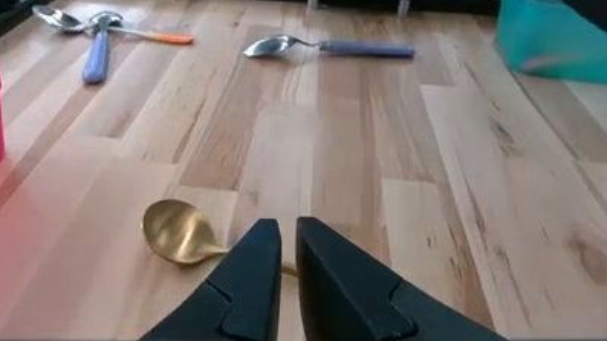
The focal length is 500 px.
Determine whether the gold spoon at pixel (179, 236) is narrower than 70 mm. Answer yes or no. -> yes
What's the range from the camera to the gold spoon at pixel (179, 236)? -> 254 mm
